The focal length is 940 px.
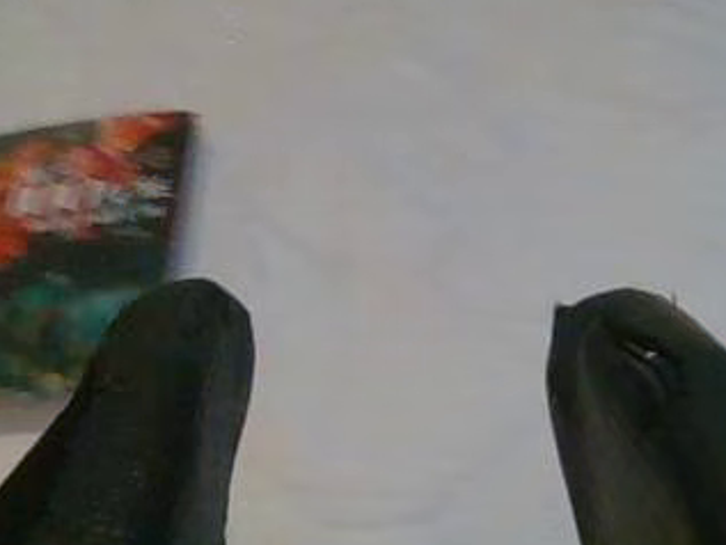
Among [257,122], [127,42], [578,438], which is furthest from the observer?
[127,42]

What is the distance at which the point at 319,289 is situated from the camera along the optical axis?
1.347ft

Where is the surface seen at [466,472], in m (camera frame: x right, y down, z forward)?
(0.037, 0.072, 0.338)

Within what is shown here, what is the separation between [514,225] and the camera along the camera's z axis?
1.452ft

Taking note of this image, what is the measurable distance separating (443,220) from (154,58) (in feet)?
0.808

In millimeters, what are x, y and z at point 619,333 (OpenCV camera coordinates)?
(24, 6, 88)

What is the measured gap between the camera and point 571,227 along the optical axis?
440mm

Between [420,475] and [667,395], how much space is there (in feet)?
0.876

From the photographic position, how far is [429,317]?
15.61 inches

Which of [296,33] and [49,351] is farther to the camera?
[296,33]

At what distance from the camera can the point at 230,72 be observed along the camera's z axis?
1.865 feet

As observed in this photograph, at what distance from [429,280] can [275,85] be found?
19.8cm

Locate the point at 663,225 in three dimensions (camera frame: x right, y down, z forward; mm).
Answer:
(139, -22, 439)

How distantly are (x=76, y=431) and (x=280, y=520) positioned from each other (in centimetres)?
26.4

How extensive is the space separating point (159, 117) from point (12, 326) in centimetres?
16.1

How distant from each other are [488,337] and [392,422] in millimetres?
60

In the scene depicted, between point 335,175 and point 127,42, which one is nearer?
point 335,175

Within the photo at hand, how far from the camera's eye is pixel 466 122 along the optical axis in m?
0.515

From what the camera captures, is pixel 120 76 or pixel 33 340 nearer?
pixel 33 340

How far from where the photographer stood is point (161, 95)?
54.7cm

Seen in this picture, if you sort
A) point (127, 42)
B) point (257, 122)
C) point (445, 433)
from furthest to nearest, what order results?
1. point (127, 42)
2. point (257, 122)
3. point (445, 433)

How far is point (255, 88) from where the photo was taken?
55.2 cm

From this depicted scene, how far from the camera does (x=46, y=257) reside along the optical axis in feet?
1.355
